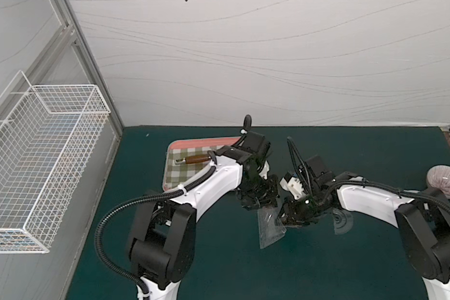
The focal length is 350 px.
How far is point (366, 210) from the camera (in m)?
0.69
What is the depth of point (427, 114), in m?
1.23
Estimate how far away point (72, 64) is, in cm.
99.5
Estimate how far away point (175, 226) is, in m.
0.53
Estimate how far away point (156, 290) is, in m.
0.56
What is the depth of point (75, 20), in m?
0.94
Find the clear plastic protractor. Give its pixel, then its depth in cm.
(343, 221), 101.2 cm
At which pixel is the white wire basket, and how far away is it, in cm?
(8, 185), 69.3 cm
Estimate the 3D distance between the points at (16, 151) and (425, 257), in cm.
80.7
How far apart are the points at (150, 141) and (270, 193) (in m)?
0.56
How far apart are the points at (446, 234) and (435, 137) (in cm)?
74.9
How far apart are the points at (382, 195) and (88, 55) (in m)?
0.90
